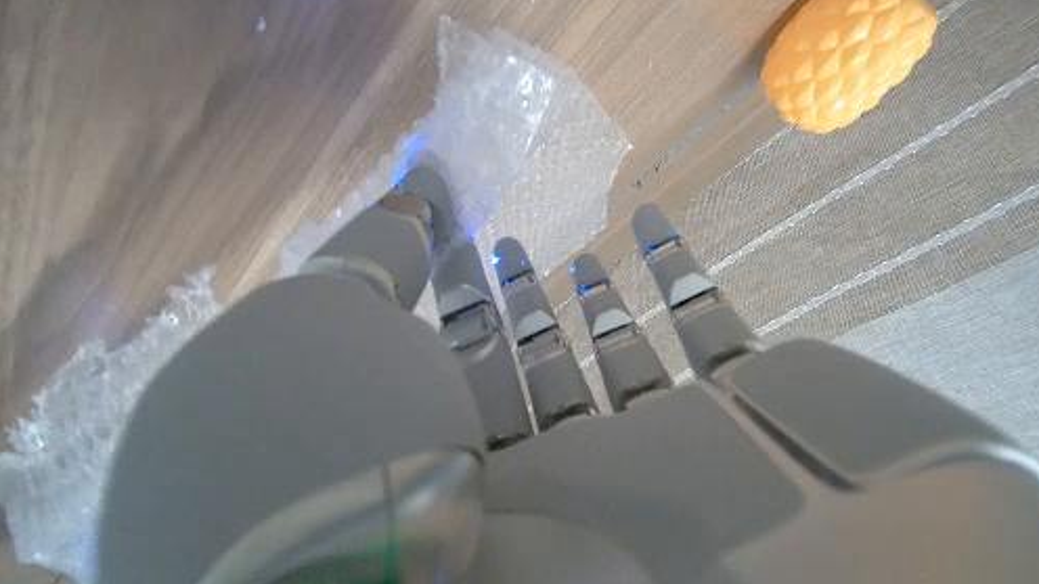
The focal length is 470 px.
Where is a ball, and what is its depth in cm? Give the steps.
Location: (849, 45)
Edges: (803, 4), (886, 93)
Size in the image = sqrt((886 - 803)**2 + (93 - 4)**2) = 122 px
Real size ~ 8.0 cm
Distance from the camera = focal length * real size / size in the image = 470 * 8.0 / 122 = 30.8 cm
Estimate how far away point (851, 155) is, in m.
0.616
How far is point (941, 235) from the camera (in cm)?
58.1
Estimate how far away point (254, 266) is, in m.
0.247
